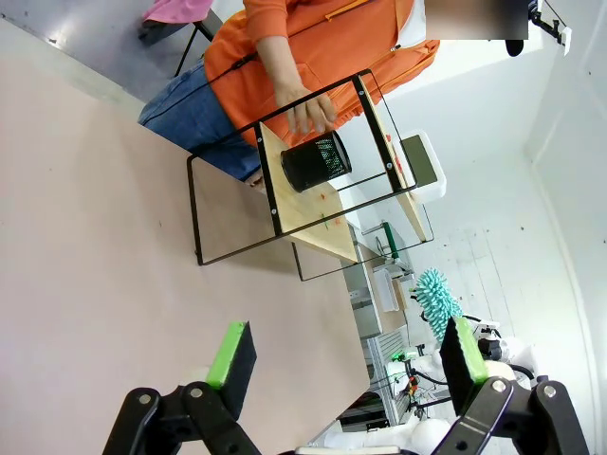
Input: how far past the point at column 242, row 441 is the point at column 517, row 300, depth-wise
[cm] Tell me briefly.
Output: My estimate is 338.8 cm.
